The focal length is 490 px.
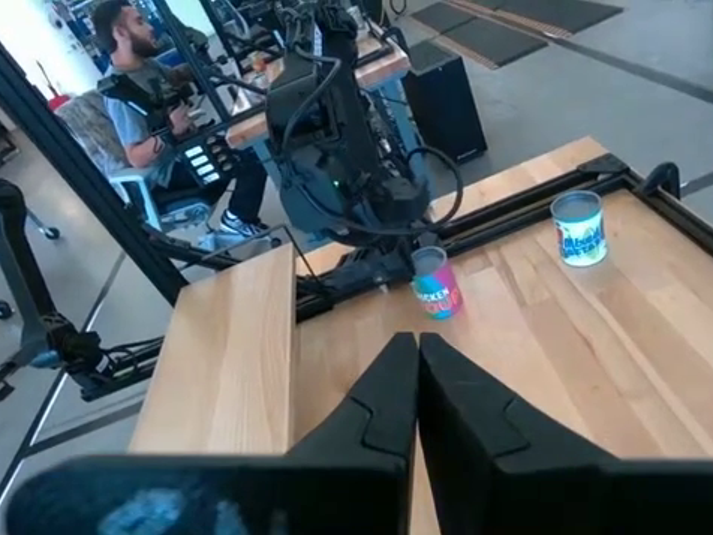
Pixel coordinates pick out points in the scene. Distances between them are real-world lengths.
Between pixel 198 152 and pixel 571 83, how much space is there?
7.563 feet

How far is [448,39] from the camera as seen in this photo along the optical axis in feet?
14.860

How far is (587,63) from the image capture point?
10.215 feet

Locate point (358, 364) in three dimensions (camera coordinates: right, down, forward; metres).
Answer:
(0.004, 0.141, 0.708)

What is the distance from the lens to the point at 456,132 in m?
2.682

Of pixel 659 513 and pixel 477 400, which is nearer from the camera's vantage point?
pixel 659 513

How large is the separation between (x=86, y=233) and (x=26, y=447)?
2.448 metres

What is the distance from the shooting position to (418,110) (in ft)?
8.791

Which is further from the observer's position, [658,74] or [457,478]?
[658,74]

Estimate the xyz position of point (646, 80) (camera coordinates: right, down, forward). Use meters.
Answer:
(1.639, -1.058, 2.668)

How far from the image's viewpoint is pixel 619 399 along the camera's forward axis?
0.507m

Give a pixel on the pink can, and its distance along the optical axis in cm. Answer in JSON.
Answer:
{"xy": [436, 286], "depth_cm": 67.9}

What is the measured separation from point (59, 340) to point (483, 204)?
30.28 inches

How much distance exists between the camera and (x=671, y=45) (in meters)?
2.867

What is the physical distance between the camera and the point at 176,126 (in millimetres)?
2158

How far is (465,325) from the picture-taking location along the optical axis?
0.680 m

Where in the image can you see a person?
[134,74]

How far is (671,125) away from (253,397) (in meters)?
2.534

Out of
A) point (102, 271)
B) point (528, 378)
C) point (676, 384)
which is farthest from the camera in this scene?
point (102, 271)
